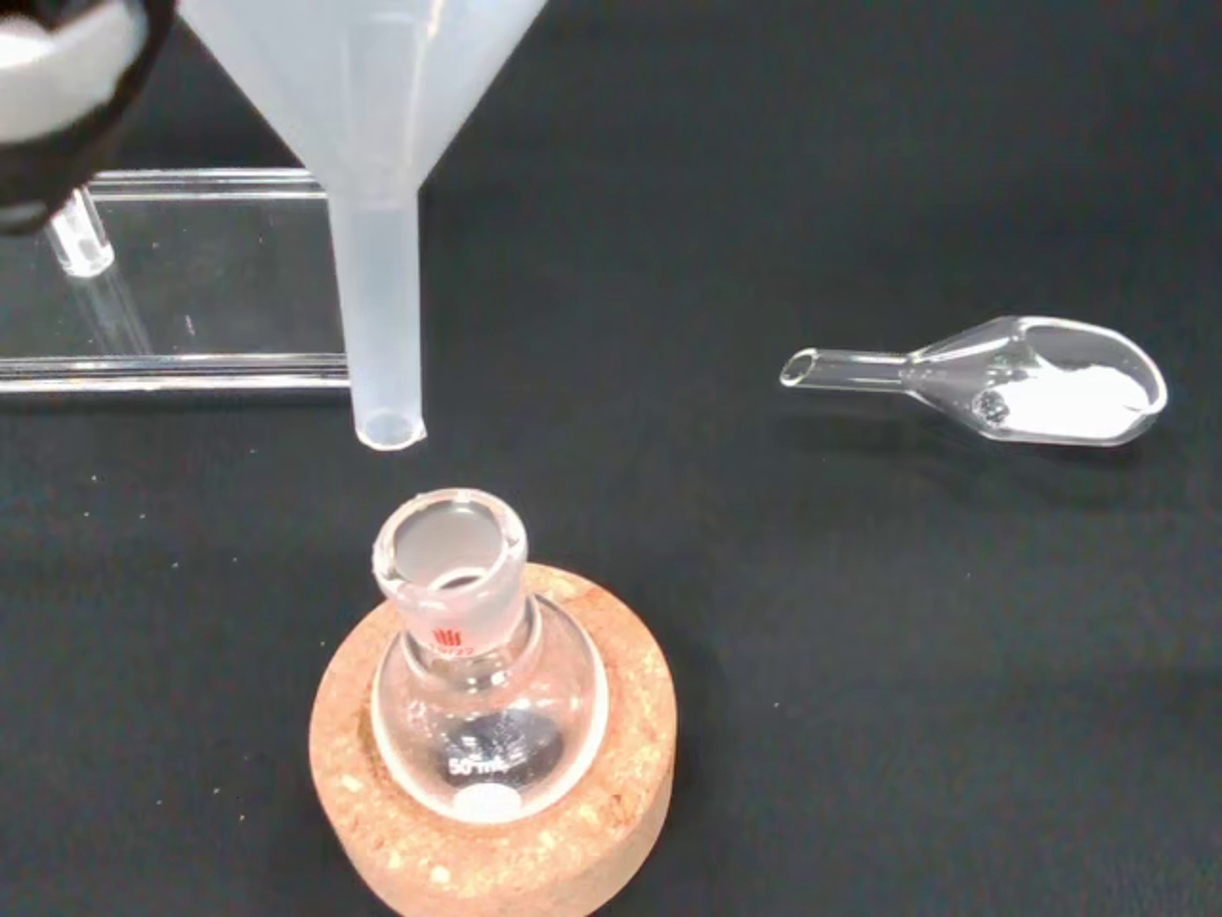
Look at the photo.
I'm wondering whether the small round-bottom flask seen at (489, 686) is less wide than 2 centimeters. no
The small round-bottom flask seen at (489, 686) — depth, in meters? About 0.225 meters.
